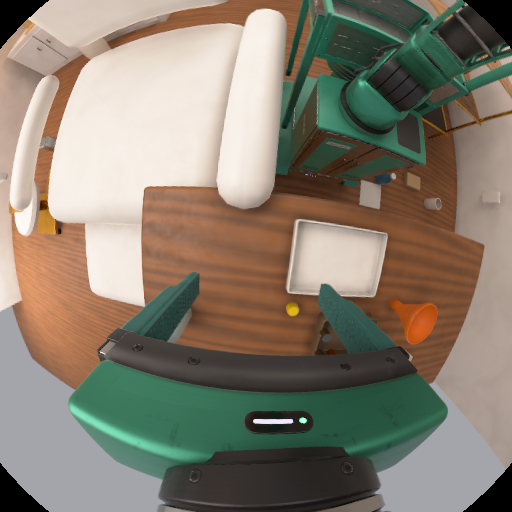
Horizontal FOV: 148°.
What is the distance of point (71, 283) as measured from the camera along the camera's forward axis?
1336 millimetres

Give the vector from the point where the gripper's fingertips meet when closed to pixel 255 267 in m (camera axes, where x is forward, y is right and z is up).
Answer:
(0.288, -0.006, 0.007)

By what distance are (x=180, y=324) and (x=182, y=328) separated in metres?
0.014

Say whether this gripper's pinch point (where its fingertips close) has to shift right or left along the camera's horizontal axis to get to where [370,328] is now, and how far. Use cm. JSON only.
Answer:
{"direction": "right", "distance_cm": 7.3}

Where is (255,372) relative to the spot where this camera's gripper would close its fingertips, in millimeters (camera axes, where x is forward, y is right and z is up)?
(-144, -4, -6)

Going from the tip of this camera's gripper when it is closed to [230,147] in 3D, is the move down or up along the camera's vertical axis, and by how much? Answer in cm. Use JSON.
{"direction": "up", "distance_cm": 25.5}

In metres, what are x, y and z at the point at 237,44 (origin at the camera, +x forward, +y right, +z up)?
(0.430, -0.069, 0.784)

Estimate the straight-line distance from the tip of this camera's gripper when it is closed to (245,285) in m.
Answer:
0.301

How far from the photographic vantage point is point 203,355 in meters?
0.067

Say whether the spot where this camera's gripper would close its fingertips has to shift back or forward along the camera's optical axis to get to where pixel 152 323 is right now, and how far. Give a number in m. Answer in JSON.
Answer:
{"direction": "back", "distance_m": 0.106}

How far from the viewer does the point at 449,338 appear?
0.568 metres

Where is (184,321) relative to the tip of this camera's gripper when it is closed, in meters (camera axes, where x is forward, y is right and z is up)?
(0.247, -0.181, -0.127)

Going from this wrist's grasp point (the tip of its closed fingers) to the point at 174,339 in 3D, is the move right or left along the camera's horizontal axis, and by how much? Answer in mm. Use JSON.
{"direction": "left", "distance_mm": 185}

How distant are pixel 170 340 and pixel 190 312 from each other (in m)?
0.132

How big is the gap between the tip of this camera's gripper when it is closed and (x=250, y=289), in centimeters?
30.4

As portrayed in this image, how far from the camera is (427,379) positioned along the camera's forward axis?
62.0cm

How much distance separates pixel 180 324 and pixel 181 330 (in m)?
0.015

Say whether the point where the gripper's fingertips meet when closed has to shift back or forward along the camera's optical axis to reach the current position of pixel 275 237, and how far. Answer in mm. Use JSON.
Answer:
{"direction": "forward", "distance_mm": 273}

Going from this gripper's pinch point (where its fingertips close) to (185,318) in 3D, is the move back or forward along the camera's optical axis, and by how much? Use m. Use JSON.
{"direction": "forward", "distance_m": 0.257}

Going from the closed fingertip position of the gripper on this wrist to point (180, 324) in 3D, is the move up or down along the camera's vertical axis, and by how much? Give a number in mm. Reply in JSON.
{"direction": "down", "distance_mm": 127}
